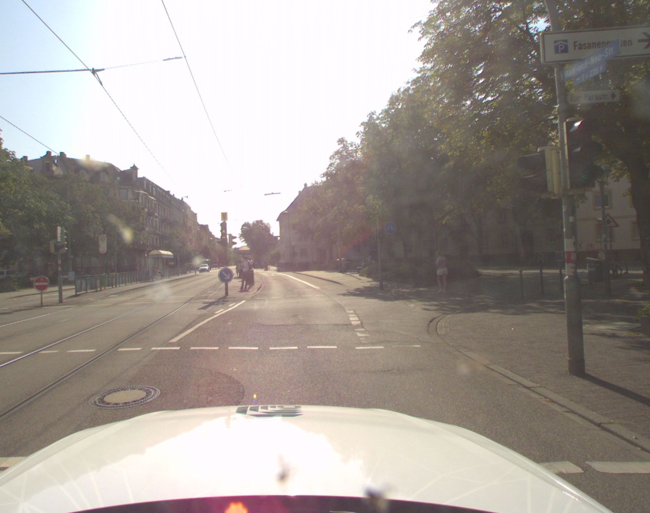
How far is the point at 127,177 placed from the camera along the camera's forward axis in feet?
216

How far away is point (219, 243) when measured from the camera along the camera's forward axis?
17363mm

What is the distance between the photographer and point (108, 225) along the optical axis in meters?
45.3

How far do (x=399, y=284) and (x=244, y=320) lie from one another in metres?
13.8

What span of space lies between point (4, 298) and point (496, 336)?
26855mm

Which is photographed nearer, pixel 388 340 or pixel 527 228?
pixel 388 340

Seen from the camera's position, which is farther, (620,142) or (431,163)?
(431,163)

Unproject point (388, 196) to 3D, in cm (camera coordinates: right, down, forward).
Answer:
(353, -351, 2437)

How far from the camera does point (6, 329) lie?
366 inches

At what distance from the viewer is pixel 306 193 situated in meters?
76.3

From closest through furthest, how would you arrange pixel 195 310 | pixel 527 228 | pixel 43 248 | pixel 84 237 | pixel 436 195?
pixel 195 310 < pixel 436 195 < pixel 43 248 < pixel 84 237 < pixel 527 228

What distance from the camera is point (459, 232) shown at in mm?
56913

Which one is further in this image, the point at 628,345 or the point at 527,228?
the point at 527,228

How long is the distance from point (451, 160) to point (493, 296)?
540cm

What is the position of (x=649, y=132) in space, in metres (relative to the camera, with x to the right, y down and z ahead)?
(10.47, -4.04, 14.96)

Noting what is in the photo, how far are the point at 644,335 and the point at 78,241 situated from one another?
45.5m

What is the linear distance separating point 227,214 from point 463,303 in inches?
407

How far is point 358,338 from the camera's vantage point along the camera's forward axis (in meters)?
7.83

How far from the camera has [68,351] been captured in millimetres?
6523

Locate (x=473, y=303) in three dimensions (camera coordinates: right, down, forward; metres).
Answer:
(4.48, 1.45, 13.28)

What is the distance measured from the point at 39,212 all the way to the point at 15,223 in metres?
3.04

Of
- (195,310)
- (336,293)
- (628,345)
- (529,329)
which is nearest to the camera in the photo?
(628,345)

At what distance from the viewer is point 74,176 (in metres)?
42.6
